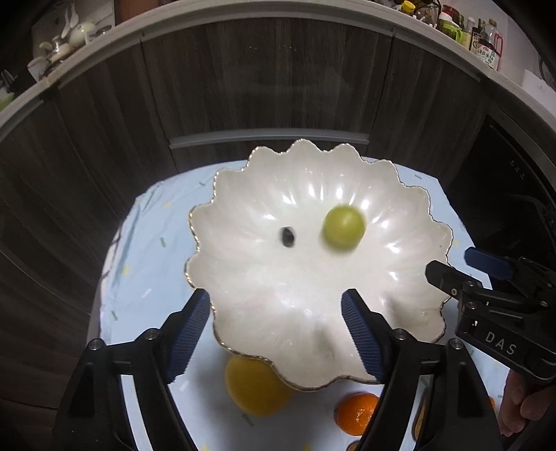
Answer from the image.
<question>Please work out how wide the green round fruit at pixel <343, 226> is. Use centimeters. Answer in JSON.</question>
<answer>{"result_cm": 4.7}</answer>
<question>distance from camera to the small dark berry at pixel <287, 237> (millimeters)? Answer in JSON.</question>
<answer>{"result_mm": 249}</answer>
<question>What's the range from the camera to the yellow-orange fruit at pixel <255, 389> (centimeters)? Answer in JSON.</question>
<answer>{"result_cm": 12.7}</answer>
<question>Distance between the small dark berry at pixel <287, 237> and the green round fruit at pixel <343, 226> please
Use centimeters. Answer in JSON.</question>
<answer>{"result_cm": 6.6}</answer>
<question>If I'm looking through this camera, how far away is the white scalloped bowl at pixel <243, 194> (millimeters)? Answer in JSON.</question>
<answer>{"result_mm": 250}</answer>
